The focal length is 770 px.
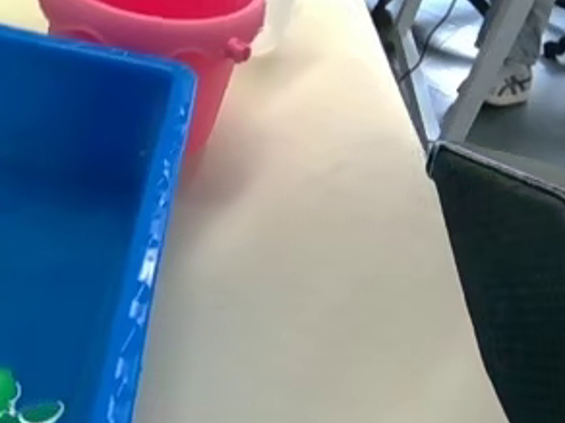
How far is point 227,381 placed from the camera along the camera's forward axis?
0.266 metres

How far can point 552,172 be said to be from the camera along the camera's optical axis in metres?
0.084

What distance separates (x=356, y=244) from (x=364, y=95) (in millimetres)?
146

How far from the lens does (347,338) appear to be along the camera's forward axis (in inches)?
11.96

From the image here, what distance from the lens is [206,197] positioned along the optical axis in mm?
350

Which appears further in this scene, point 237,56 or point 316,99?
point 316,99

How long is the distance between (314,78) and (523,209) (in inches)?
15.63

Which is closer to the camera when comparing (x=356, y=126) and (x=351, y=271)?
(x=351, y=271)

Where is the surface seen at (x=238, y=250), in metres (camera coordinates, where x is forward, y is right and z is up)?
(0.327, -0.019, -0.016)

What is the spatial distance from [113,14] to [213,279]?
0.114 metres

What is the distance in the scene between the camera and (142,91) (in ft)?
0.960

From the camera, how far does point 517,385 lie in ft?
0.277

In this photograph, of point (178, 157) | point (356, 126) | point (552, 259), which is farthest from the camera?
point (356, 126)

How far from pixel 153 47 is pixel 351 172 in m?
0.138

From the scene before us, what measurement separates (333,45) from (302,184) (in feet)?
0.554

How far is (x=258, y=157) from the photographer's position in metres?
0.387

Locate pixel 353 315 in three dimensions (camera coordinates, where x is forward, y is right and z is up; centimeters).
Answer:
(31.6, 2.7, -4.1)

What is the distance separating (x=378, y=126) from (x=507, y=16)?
1012 mm

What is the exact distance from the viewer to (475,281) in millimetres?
93

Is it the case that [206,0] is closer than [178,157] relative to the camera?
No

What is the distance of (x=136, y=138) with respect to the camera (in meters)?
0.303

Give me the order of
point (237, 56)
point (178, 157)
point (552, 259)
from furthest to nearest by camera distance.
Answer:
point (237, 56)
point (178, 157)
point (552, 259)

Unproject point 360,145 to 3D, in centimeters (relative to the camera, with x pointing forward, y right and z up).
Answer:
(42.1, 4.2, 3.6)
